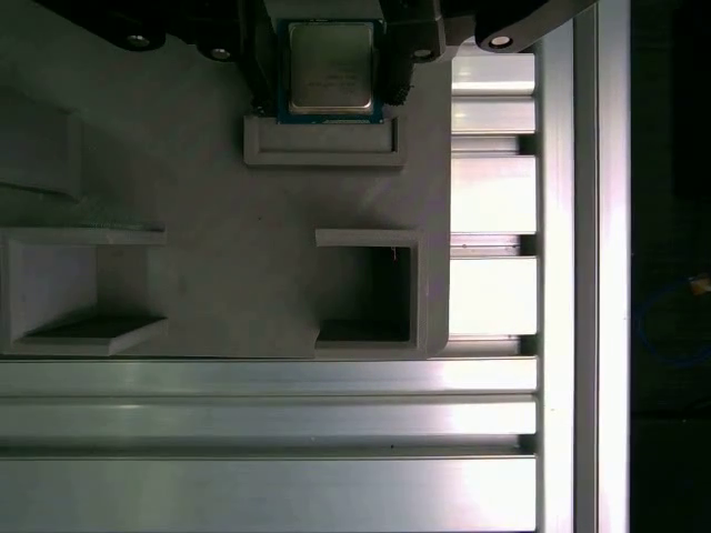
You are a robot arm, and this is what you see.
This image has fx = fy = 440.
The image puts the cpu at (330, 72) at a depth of 0.15 m.
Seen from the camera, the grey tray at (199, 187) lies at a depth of 0.17 m.
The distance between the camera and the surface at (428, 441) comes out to 0.18 m.
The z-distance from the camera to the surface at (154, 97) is 0.17 m.
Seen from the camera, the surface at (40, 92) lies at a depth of 0.17 m.
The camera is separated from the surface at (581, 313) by 0.18 m.
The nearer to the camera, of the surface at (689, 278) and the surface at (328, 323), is the surface at (328, 323).
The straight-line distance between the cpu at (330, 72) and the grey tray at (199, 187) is 0.06 m.
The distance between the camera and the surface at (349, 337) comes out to 0.14 m.
